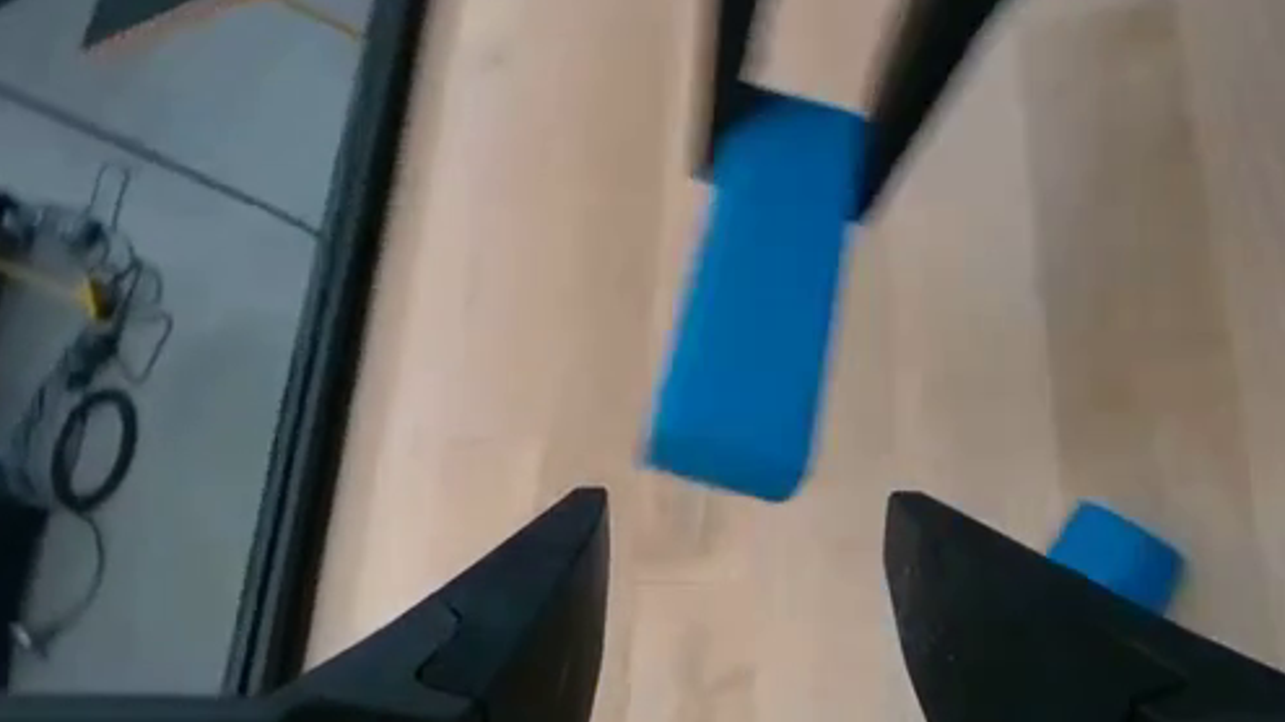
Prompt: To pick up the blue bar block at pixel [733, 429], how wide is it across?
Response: 2.3 centimetres

